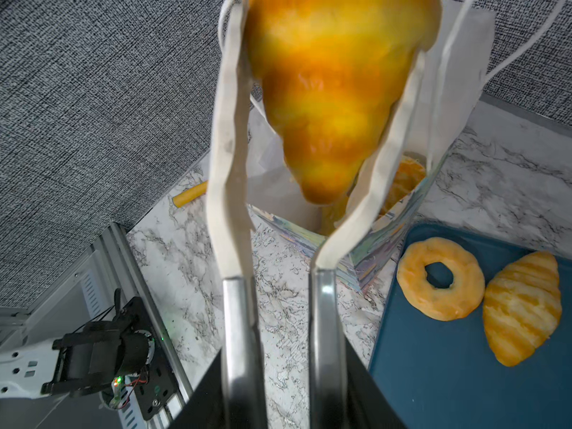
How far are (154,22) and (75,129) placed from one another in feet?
0.810

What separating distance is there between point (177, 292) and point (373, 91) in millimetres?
517

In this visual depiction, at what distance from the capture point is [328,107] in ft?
0.272

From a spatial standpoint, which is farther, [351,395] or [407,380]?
[407,380]

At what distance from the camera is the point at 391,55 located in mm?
80

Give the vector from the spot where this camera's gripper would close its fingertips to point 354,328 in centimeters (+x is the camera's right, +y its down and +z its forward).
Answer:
(10.4, 11.5, 27.6)

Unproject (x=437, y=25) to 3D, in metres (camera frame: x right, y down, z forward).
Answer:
(0.055, -0.065, 0.084)

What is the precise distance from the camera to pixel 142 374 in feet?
1.448

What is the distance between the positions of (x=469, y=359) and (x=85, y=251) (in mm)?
809

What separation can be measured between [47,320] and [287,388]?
1.958 feet

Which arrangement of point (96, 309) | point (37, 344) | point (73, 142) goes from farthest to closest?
point (96, 309), point (73, 142), point (37, 344)

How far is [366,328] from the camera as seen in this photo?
367 mm

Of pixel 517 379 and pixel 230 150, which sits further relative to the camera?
pixel 517 379

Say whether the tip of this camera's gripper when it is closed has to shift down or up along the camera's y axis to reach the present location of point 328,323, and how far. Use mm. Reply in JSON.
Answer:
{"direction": "up", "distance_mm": 19}

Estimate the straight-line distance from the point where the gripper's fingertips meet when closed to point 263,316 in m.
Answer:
0.349

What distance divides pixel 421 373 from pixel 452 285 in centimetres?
11.6

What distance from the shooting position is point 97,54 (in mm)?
425

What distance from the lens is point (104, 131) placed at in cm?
50.0

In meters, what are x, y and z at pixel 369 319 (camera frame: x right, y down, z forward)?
(0.126, 0.149, 0.369)

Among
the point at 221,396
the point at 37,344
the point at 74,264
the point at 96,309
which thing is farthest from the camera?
the point at 74,264

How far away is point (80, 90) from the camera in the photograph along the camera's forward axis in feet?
1.439

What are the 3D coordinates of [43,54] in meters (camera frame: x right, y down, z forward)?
(-0.393, -0.243, 0.386)

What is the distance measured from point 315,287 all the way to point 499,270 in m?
0.393

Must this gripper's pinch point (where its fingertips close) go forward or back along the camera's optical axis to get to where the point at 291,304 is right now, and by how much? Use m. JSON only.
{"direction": "forward", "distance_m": 0.318}

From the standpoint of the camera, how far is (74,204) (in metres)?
0.545

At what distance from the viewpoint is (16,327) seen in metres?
0.585

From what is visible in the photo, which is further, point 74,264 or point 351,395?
point 74,264
